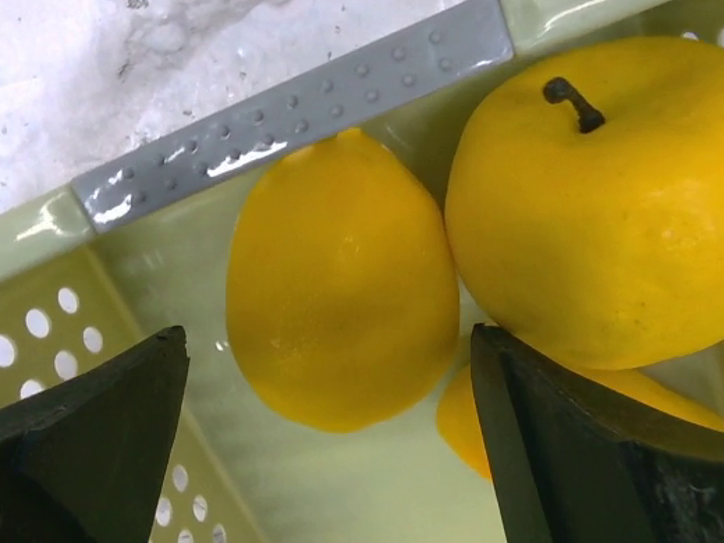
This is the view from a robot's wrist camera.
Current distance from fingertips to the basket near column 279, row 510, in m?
0.113

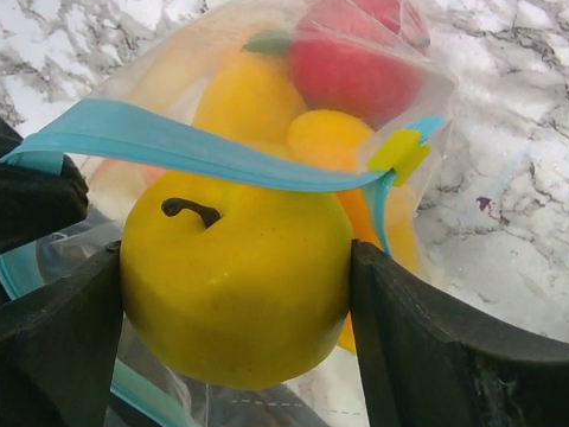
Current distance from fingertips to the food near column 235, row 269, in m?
0.032

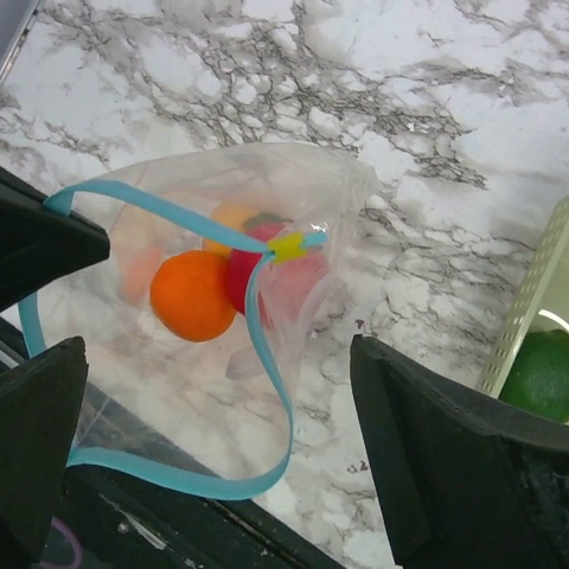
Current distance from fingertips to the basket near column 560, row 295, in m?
0.390

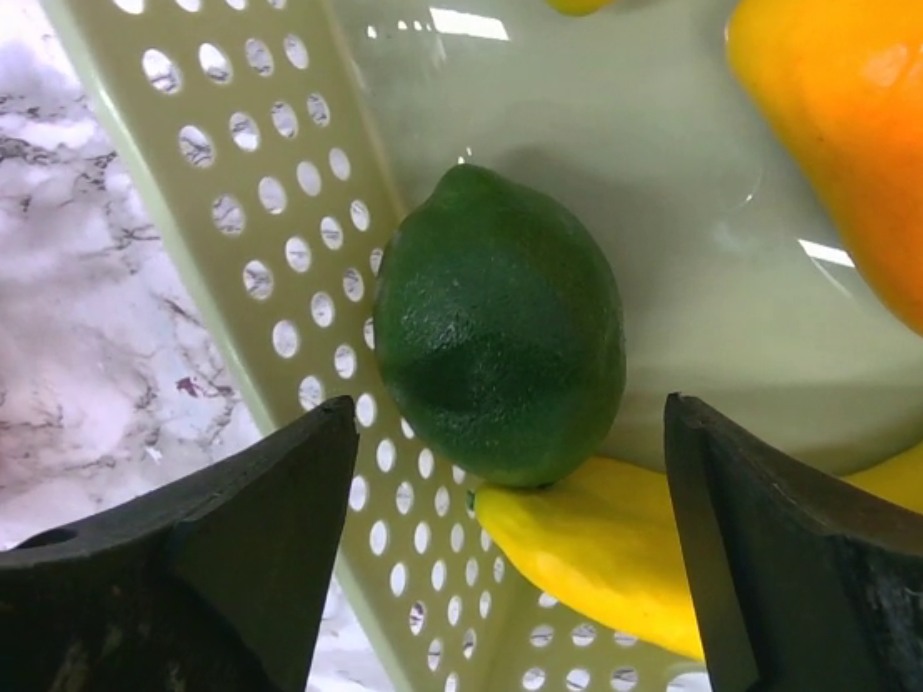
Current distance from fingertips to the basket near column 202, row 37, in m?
0.105

